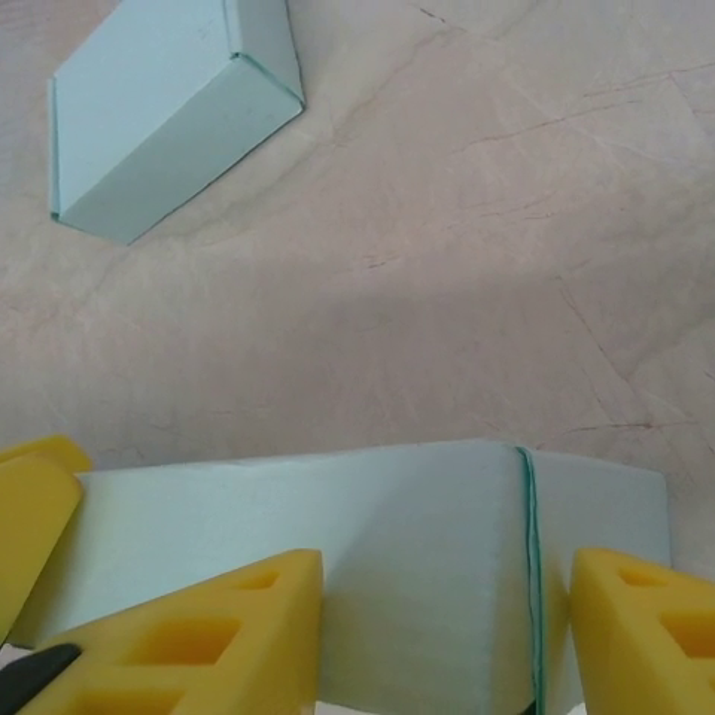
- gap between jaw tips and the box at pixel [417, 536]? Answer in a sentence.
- The distance from the fingertips to the box at pixel [417, 536] is 0.010 meters.
